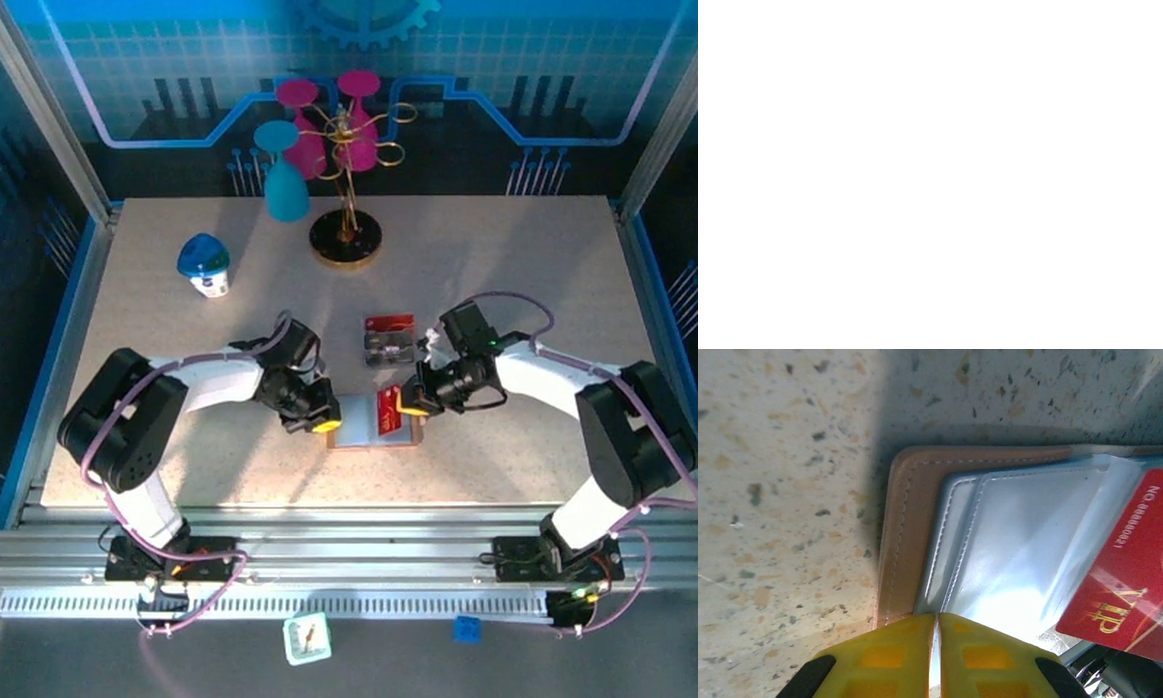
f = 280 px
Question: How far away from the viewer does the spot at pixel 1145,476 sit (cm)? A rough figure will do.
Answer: 10cm

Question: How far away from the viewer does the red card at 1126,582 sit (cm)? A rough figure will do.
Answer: 12cm

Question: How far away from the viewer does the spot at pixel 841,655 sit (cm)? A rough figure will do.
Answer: 6cm

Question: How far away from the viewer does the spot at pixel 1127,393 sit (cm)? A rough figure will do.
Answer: 10cm

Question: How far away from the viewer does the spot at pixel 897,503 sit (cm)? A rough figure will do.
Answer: 6cm

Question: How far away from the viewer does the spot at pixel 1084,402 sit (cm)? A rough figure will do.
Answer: 9cm

